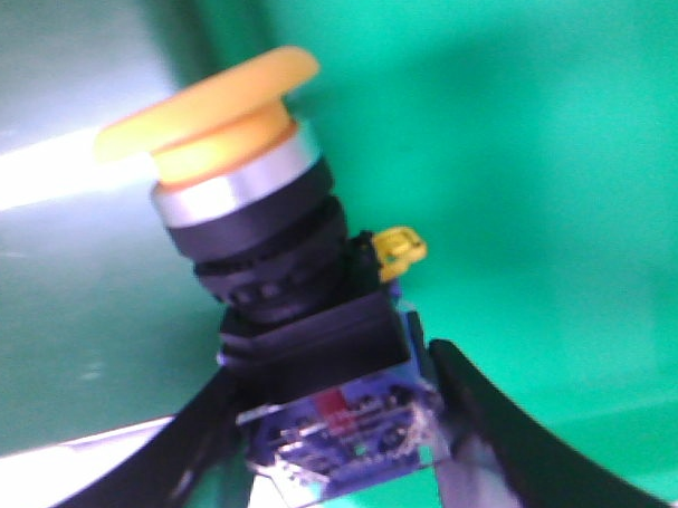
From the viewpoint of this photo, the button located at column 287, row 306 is 8.8 centimetres away.
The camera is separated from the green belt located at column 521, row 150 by 18.7 centimetres.
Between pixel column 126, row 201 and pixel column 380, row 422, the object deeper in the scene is pixel column 126, row 201.
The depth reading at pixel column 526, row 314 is 20.8 centimetres.
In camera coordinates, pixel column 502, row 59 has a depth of 17.6 centimetres.
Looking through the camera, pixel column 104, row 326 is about 14.7 centimetres away.
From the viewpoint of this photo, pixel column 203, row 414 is 8.5 centimetres away.
